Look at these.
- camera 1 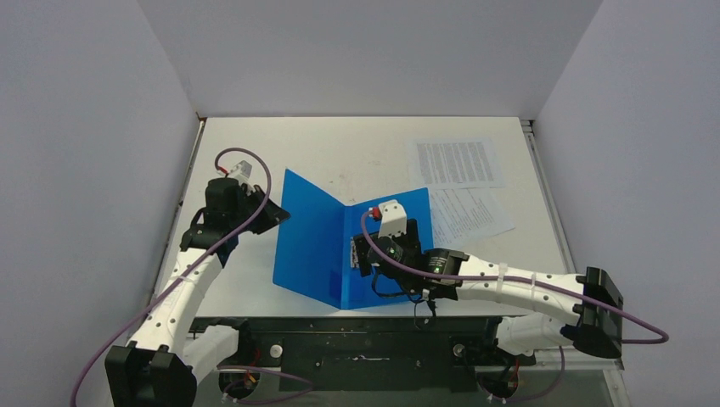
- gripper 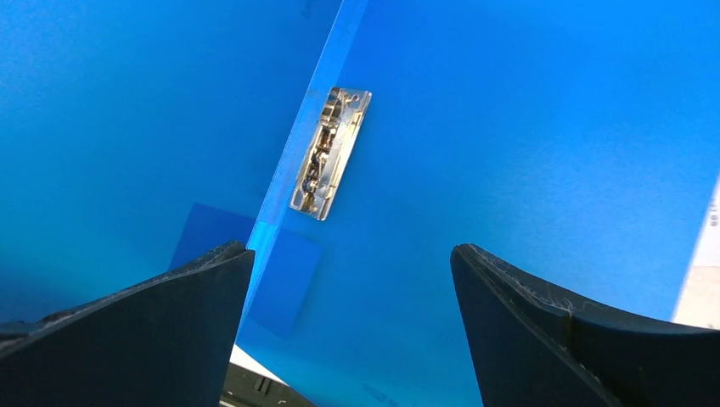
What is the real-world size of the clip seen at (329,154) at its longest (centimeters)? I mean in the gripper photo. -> About 10.1 cm.
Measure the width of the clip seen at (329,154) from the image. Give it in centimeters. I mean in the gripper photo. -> About 3.1 cm.
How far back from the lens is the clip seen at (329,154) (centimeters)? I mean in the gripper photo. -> About 28.0 cm.
